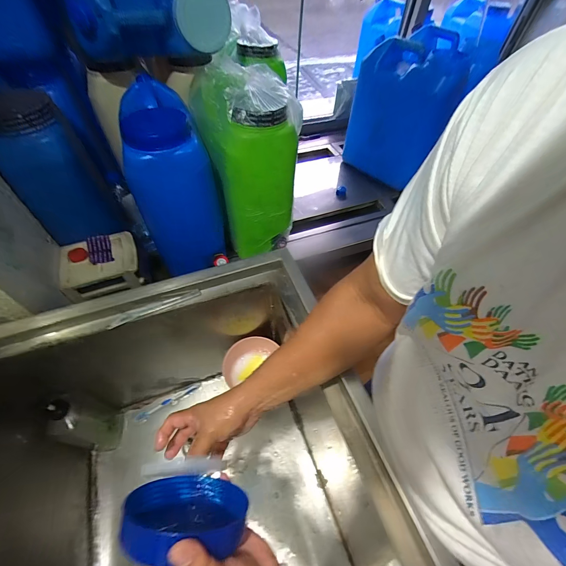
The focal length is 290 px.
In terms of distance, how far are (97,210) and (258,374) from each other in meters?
0.614

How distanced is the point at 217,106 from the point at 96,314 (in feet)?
1.581

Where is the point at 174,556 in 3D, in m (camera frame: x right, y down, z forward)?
(-0.083, 0.209, 0.220)

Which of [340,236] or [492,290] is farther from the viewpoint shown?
[340,236]

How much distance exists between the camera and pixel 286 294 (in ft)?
1.873

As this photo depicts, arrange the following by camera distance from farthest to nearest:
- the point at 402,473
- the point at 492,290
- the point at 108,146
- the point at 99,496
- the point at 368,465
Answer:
the point at 108,146, the point at 99,496, the point at 368,465, the point at 402,473, the point at 492,290

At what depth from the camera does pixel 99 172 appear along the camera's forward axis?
0.723 meters

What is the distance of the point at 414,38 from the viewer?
3.491ft

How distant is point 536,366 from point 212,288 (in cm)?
49.2

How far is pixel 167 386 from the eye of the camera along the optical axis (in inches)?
33.64

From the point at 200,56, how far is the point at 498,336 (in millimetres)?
881

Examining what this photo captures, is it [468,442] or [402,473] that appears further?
[402,473]

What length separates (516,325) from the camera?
193 millimetres

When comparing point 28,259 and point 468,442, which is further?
point 28,259

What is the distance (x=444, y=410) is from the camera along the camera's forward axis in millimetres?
298

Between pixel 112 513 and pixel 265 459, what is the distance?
14.82 inches

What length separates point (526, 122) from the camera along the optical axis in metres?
0.176

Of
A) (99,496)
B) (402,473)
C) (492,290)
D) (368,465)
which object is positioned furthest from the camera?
(99,496)

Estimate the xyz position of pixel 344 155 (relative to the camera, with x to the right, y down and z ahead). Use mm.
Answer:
(288, -598, 1356)

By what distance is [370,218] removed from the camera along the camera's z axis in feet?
3.514

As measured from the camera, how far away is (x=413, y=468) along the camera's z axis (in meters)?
0.328

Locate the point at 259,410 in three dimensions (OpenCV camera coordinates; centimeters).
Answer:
(-3.3, 17.6, 39.7)

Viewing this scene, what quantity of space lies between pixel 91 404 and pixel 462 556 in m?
0.781
